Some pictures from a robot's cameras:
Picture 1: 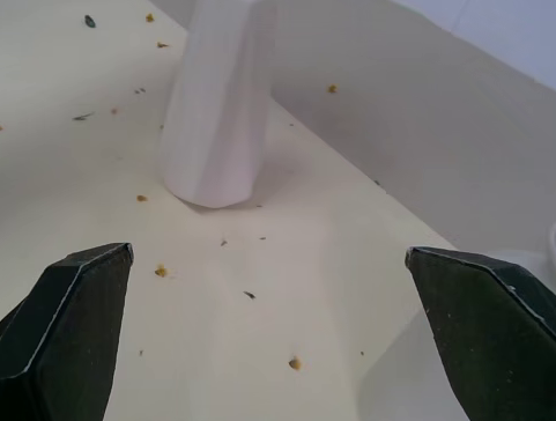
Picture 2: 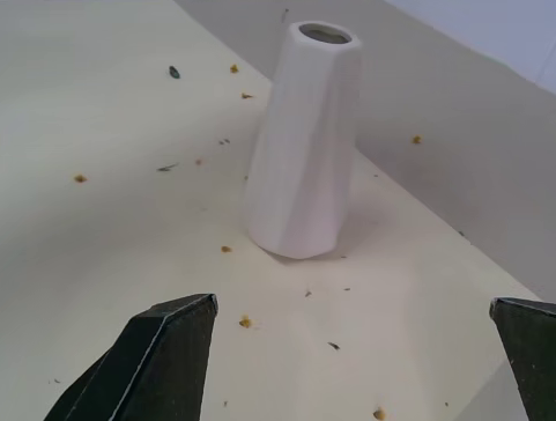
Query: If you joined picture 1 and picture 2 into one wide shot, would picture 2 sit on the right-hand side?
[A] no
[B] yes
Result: A
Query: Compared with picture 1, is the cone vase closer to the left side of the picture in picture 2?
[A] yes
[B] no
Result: B
